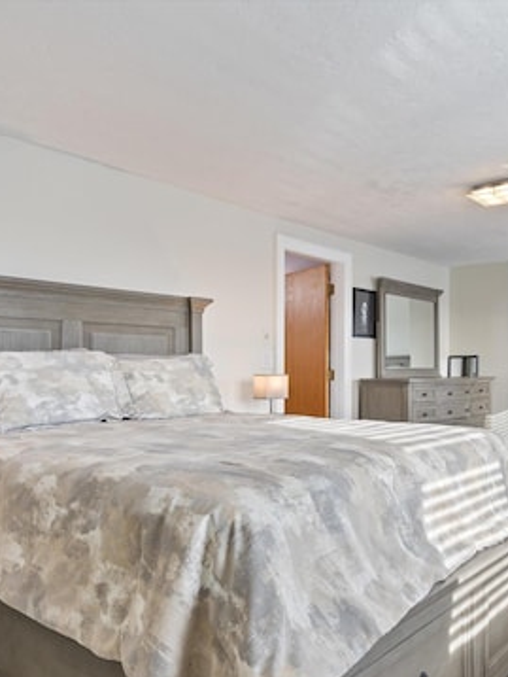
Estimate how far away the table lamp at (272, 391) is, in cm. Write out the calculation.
Edge pixels: (270, 374), (270, 414)
Real size ~ 28.5 cm
Apparent size = 414 - 374 = 40 px
Focal length ~ 580 px
Distance = focal length * real size / apparent size = 580 * 28.5 / 40 = 413.2 cm
